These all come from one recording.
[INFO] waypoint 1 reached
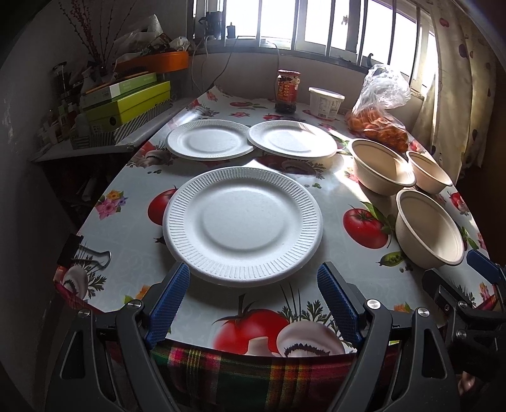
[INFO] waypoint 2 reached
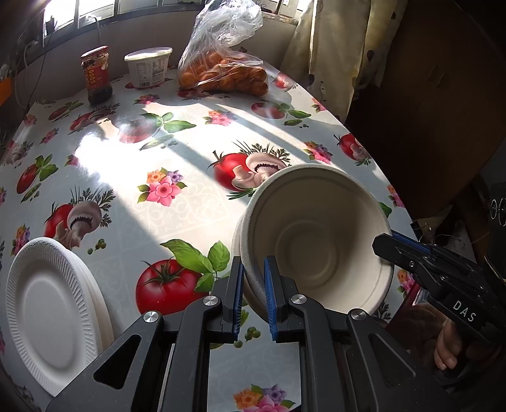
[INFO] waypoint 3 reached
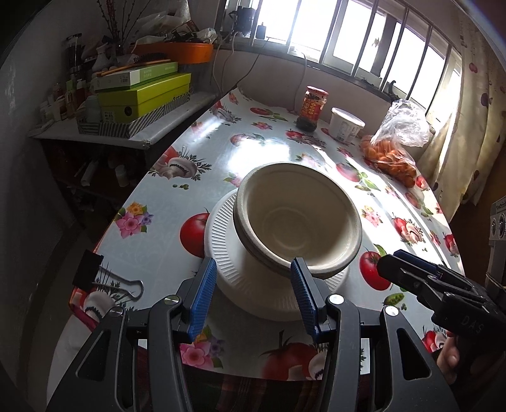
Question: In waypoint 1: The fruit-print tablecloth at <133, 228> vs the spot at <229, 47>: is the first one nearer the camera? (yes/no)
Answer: Yes

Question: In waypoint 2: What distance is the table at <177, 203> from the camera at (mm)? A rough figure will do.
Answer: 202

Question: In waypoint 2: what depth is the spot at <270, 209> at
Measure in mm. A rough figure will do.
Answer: 154

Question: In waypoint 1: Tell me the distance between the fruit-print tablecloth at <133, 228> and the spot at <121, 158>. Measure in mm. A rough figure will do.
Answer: 344

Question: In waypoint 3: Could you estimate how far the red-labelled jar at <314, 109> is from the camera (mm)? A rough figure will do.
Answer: 487

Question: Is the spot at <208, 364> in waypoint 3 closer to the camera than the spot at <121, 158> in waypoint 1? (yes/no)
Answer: Yes

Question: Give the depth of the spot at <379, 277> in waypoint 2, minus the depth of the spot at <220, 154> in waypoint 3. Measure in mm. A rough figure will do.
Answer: -227

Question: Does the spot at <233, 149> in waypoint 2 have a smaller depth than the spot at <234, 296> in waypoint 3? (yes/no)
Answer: No

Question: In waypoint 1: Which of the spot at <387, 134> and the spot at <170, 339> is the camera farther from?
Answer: spot at <387, 134>

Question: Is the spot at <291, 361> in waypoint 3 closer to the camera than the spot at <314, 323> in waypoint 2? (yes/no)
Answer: No

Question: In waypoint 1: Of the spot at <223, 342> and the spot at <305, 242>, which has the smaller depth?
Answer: spot at <223, 342>

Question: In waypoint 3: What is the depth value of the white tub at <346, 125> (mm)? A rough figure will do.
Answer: 503

